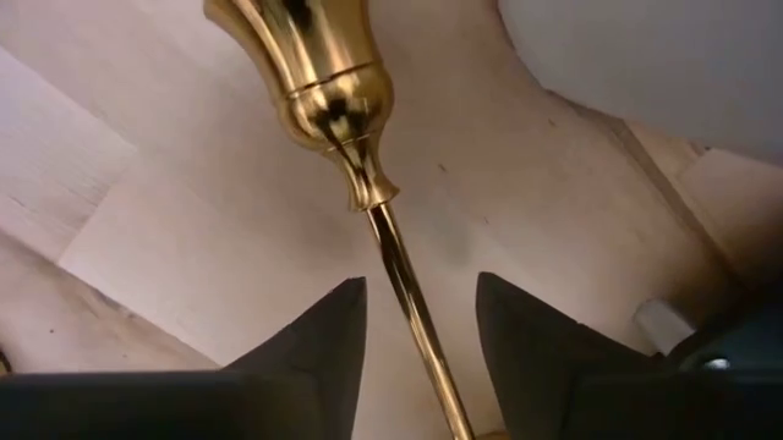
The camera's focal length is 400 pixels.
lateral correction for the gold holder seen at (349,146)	Left
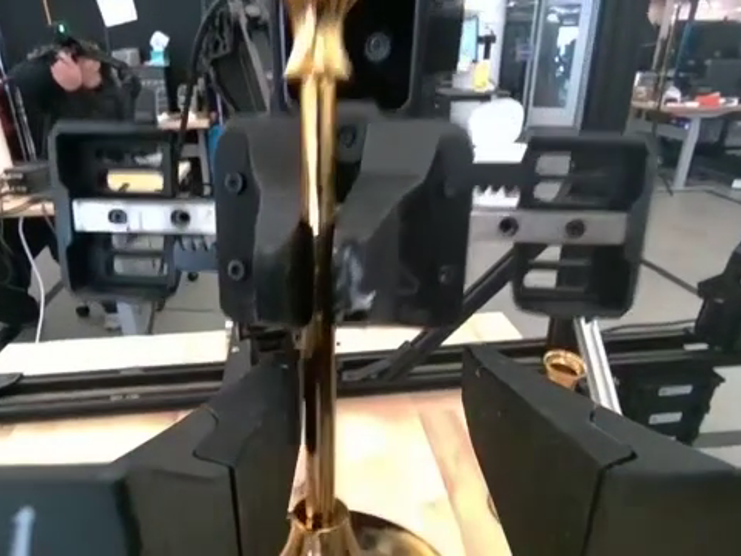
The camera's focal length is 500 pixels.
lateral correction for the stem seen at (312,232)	Left
